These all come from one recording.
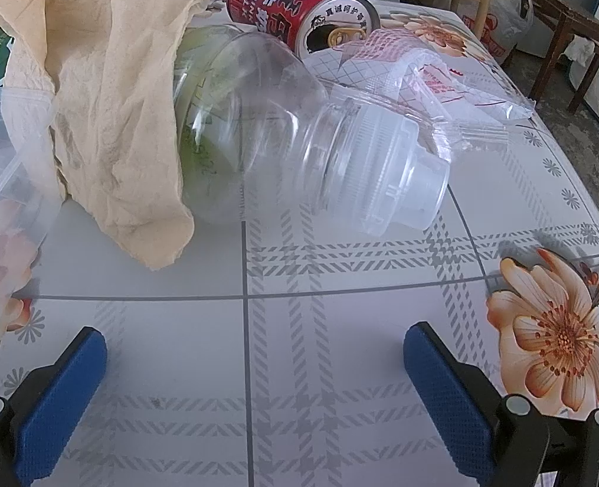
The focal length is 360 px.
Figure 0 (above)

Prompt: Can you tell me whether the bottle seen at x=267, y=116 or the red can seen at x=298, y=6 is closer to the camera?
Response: The bottle

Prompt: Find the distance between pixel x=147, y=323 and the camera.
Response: 11.7 centimetres

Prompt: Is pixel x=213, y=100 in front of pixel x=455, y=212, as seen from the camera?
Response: Yes

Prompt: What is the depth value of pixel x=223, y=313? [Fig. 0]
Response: 12.2 centimetres

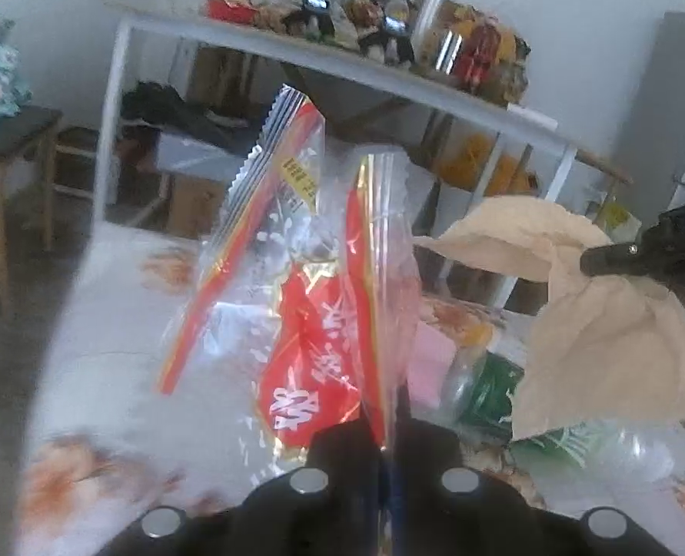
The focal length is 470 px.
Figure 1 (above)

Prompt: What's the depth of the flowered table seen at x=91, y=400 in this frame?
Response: 29.5 centimetres

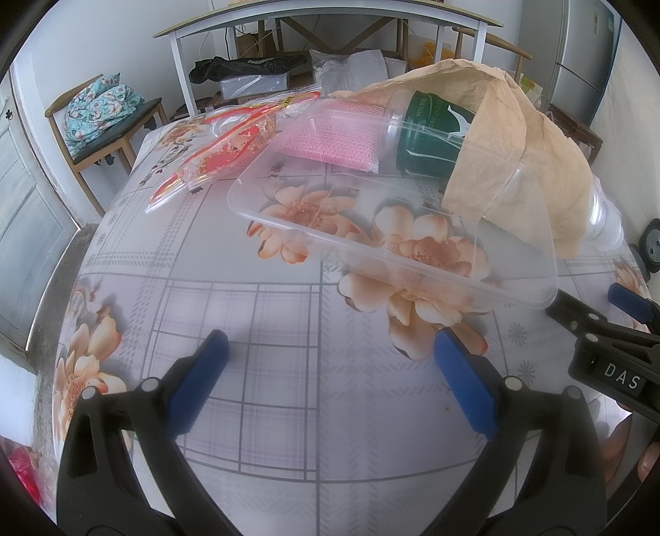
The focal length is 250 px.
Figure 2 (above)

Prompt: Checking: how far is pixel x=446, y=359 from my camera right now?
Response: 9.2 centimetres

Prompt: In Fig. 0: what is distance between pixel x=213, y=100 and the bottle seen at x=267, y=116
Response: 1.6 centimetres

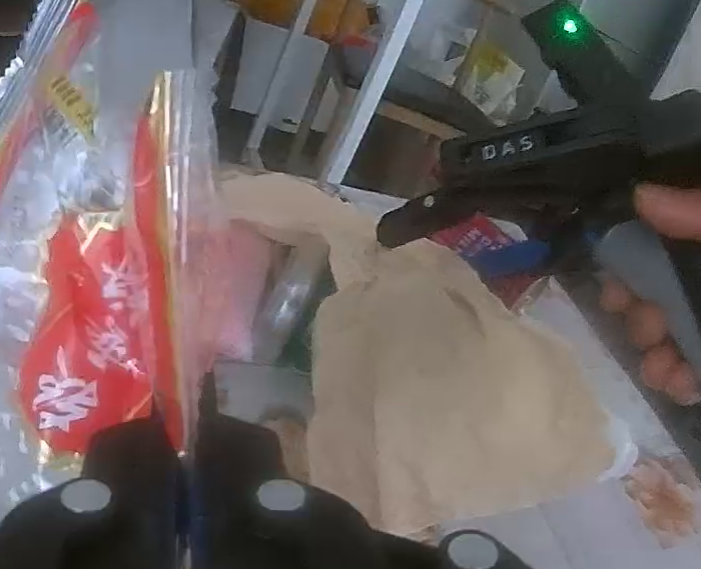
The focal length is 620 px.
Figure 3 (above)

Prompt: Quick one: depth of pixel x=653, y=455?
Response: 39.9 centimetres

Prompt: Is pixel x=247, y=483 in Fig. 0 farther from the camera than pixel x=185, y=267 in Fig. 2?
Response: No

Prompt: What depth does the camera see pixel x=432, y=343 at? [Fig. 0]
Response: 9.1 centimetres

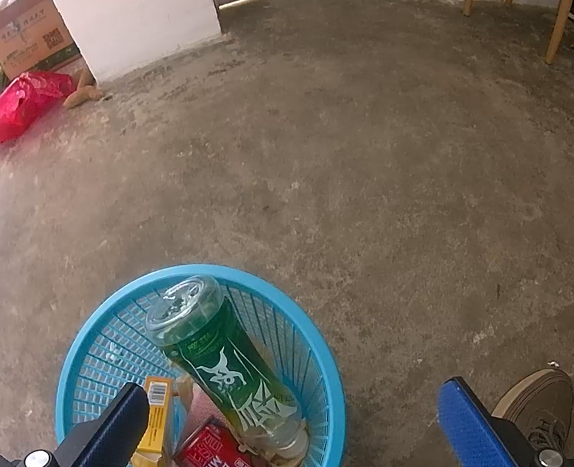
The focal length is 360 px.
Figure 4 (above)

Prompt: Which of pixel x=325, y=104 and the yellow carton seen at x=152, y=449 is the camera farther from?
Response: Pixel x=325, y=104

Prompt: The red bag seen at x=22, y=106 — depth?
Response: 79.3 centimetres

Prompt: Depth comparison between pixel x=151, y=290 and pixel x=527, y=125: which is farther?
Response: Pixel x=527, y=125

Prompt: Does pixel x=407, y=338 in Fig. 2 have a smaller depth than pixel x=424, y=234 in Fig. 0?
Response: Yes

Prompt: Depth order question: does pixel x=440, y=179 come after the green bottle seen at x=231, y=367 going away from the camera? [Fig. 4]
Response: Yes

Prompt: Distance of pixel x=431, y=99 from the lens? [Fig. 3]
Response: 126.1 centimetres

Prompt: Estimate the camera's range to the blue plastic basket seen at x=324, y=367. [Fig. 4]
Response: 24.9 centimetres

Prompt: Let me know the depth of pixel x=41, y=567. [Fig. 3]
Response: 6.2 centimetres

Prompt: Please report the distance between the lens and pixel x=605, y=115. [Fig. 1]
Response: 211.4 centimetres

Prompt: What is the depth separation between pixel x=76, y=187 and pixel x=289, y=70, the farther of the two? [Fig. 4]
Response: 11.9 centimetres

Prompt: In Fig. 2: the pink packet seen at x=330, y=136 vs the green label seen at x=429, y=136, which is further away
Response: The pink packet

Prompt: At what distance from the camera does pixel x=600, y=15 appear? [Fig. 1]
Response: 186.5 centimetres

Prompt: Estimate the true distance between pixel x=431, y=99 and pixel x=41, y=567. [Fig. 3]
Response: 128.8 centimetres

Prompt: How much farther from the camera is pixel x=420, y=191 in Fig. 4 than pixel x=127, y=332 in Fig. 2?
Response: 47.4 centimetres

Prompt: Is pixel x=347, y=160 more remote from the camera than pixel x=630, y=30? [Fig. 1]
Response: No

